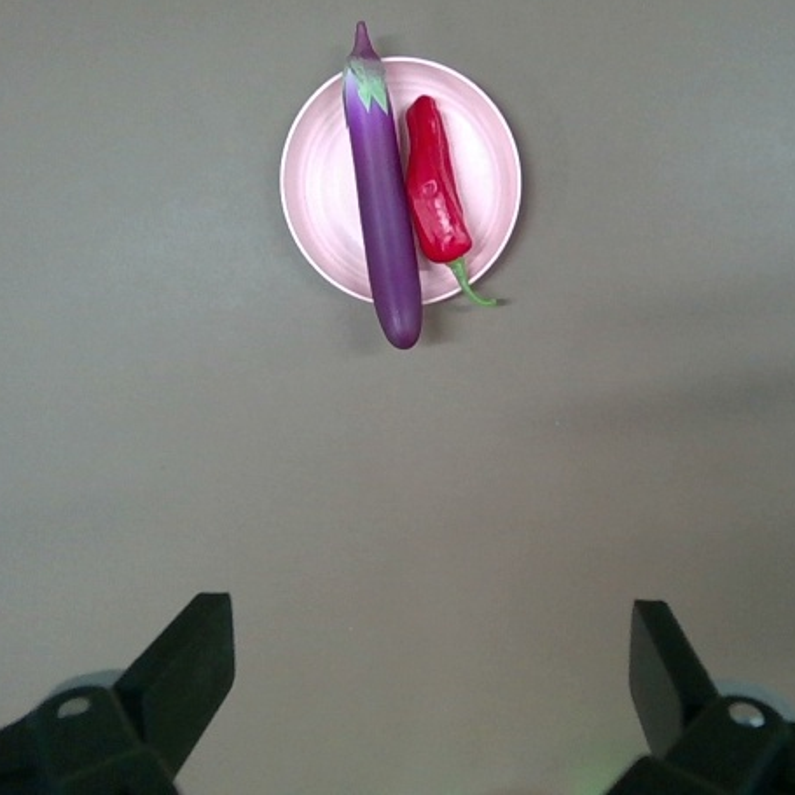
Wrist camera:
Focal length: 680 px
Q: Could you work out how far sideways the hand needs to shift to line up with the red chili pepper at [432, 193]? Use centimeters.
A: left 2.4
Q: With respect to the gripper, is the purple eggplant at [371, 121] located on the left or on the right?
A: left
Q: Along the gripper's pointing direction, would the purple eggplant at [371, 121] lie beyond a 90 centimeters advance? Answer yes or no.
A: No.
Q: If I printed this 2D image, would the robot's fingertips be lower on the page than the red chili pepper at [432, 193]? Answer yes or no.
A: Yes.
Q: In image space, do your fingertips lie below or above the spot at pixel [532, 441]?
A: Below.
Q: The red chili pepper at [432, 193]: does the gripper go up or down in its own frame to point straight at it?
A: up
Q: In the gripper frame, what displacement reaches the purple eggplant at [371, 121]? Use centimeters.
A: left 7.0, up 23.0, forward 37.2
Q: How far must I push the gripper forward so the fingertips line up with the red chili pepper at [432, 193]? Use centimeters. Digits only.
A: 38.4
